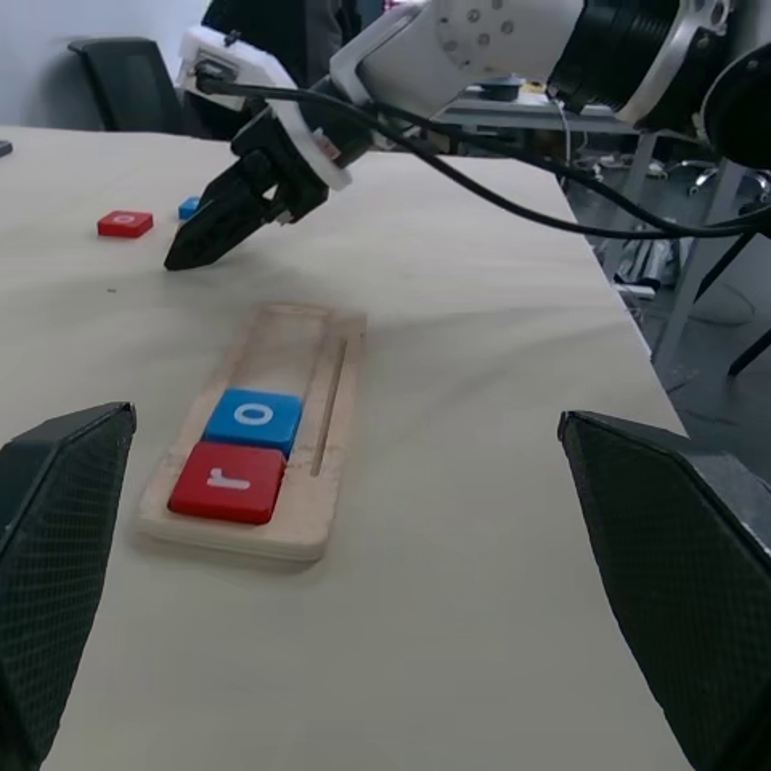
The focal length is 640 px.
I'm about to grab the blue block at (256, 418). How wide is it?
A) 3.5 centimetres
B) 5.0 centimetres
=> A
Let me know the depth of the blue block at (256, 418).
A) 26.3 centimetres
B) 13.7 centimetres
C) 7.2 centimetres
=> A
